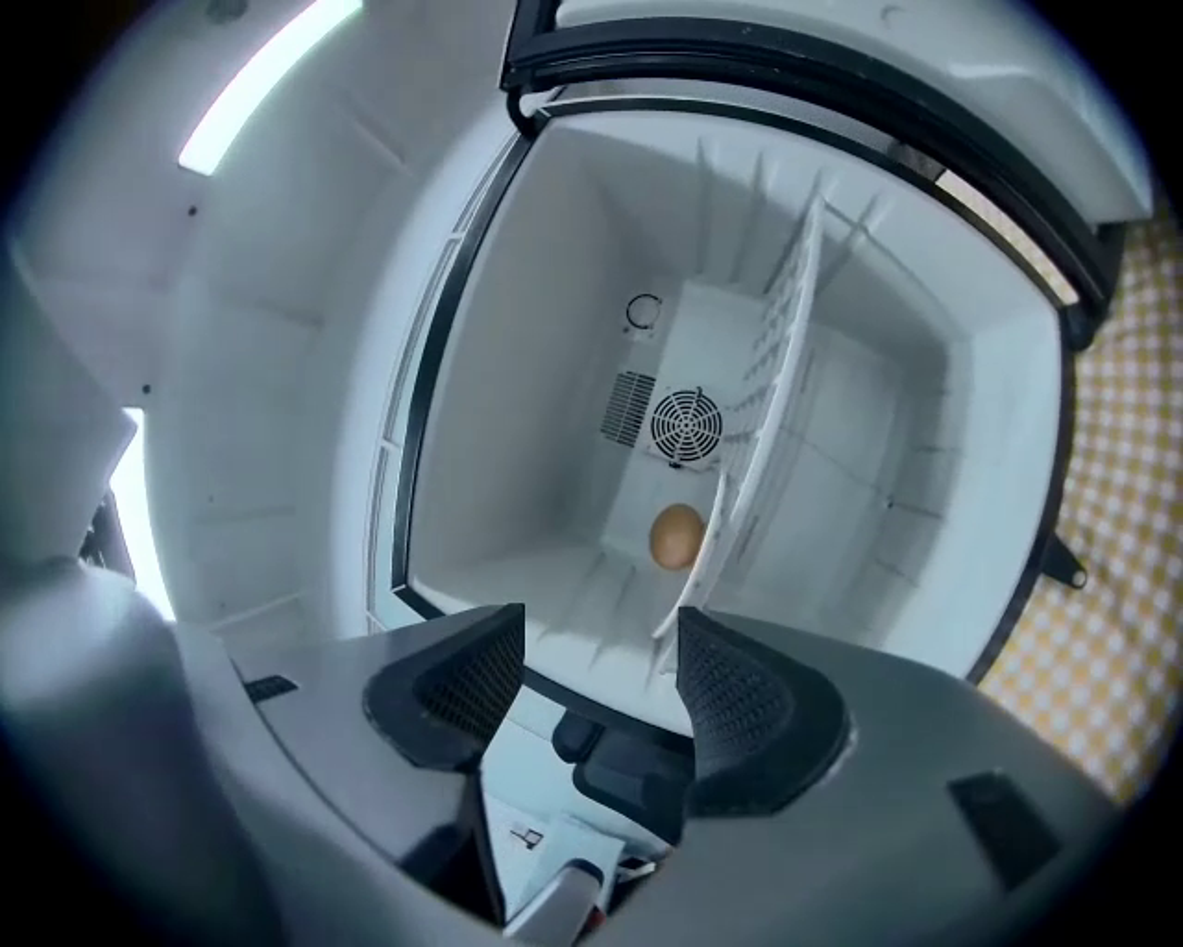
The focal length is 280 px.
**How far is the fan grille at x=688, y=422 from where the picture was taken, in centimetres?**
30.4 centimetres

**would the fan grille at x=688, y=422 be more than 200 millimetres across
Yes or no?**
No

